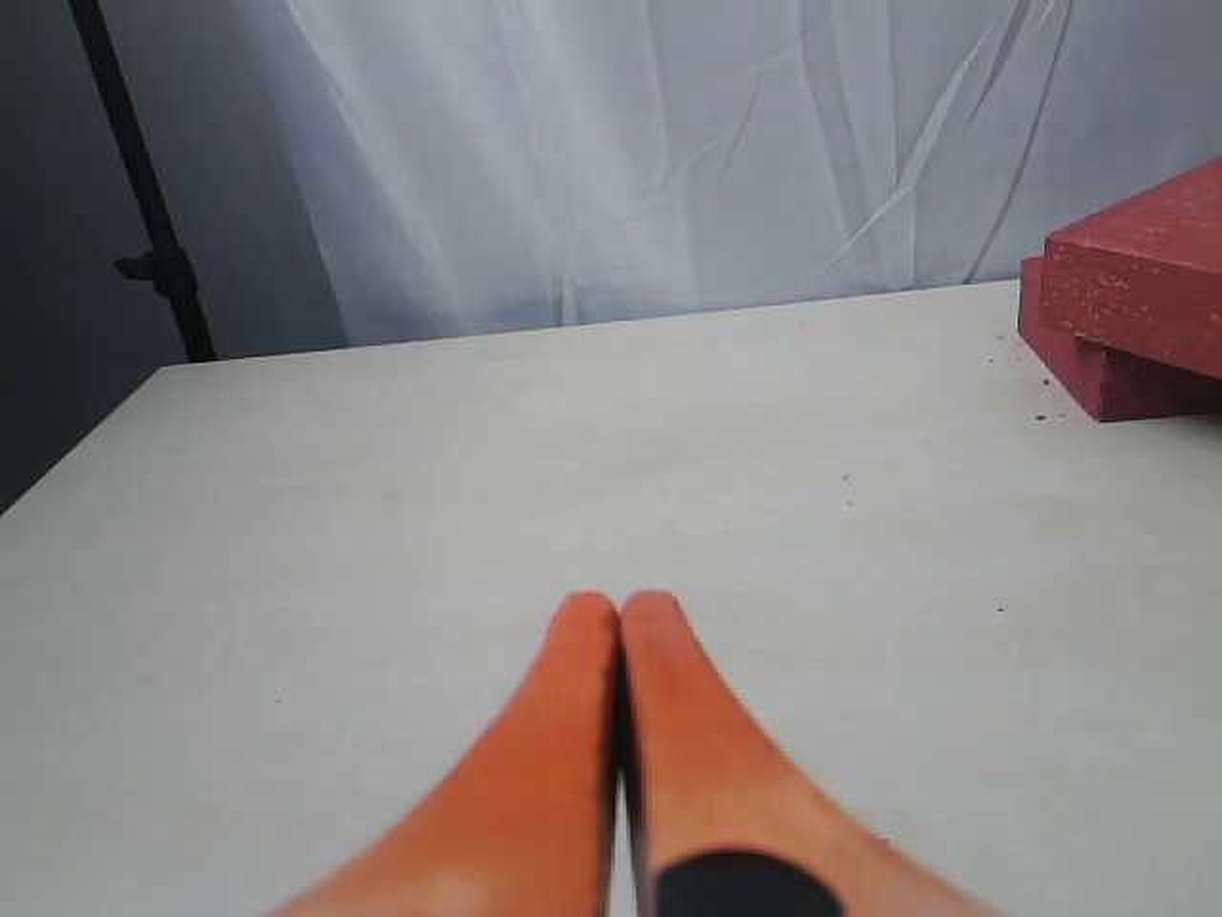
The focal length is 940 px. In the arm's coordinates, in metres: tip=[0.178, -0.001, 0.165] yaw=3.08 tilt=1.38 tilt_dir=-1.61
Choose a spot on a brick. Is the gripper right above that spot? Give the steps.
Brick: pixel (1135, 268)
Going straight down, the gripper lands: below the image
Gap right in the image ≈ 0.243 m
Gap up in the image ≈ 0.344 m
Image right, in the arm's axes = (cos(yaw), sin(yaw)) = (cos(3.08), sin(3.08)) = (-0.998, 0.062)
Image up, in the arm's axes = (-sin(yaw), cos(yaw)) = (-0.062, -0.998)
Move = gap right × image right + gap up × image up = 0.243 × (-0.998, 0.062) + 0.344 × (-0.062, -0.998) = (-0.264, -0.328) m
New position = tip + move = (0.178, -0.001) + (-0.264, -0.328) = (-0.086, -0.329) m
Length of the move = √((-0.264)² + (-0.328)²) = 0.421 m
Lined up (within 0.02 m)? 0.421 ≥ 0.02, so no
